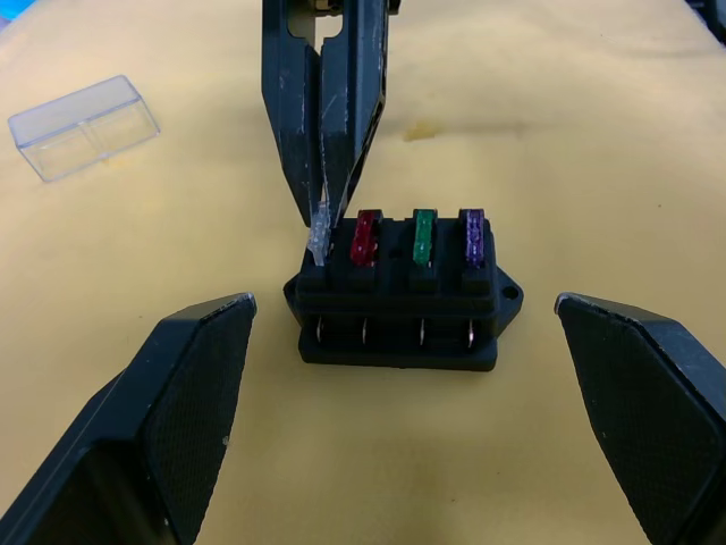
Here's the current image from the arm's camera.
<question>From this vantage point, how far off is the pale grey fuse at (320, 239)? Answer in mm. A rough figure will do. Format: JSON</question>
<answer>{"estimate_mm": 132}</answer>
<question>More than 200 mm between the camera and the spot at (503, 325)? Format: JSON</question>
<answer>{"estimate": false}</answer>
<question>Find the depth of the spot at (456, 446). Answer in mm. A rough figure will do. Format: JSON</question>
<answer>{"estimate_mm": 125}</answer>
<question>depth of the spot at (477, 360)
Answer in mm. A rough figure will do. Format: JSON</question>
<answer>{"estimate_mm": 136}</answer>
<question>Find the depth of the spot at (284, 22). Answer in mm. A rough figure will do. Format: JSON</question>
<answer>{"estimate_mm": 122}</answer>
